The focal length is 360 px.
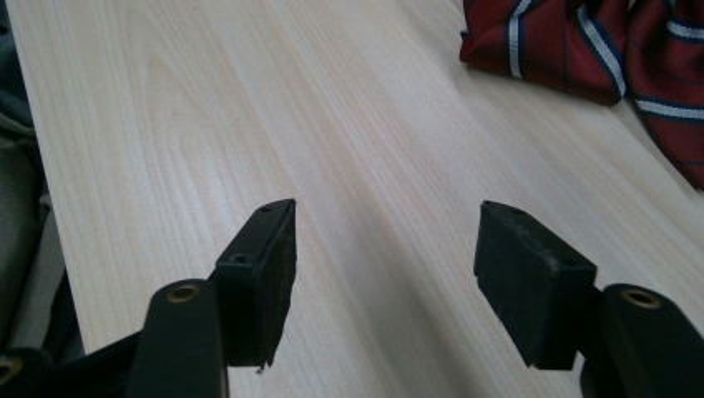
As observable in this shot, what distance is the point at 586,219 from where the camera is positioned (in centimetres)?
13.9

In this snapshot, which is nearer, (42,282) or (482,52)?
(482,52)

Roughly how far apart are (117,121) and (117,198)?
4.2cm

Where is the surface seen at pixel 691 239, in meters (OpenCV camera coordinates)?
(0.125, 0.015, 0.132)

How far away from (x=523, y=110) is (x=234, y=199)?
0.132 meters

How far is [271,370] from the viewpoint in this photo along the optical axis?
0.137 m

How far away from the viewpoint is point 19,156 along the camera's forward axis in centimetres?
26.2

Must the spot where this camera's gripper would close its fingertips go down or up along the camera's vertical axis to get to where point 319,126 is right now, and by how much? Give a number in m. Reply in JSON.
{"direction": "up", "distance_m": 0.039}

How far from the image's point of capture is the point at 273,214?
9.1 cm

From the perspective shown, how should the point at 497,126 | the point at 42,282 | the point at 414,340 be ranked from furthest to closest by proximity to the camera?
1. the point at 42,282
2. the point at 497,126
3. the point at 414,340

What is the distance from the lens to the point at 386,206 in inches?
5.90

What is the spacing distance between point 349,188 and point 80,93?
0.157 meters

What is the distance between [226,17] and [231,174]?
9.2 cm

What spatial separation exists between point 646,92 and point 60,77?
28.2 centimetres

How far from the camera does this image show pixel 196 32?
7.55 inches

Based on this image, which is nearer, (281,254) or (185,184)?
(281,254)

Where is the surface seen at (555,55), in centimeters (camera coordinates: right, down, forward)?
(8.1, -5.7, 14.3)

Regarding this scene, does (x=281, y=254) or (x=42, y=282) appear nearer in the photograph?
(x=281, y=254)

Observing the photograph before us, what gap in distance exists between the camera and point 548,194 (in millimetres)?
143

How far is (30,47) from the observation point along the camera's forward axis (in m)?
0.207

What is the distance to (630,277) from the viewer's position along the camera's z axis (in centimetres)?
13.1

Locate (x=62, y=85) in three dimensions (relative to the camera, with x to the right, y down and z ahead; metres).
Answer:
(-0.157, -0.062, 0.194)

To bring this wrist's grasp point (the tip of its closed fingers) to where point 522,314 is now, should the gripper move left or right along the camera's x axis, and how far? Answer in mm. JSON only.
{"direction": "right", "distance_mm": 28}

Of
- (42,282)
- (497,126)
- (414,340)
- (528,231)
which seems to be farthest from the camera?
(42,282)

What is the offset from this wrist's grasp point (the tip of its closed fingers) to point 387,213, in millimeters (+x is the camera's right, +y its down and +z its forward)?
(6, -1, 37)

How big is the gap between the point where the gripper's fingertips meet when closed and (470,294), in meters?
0.052

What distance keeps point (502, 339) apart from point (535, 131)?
8.5cm
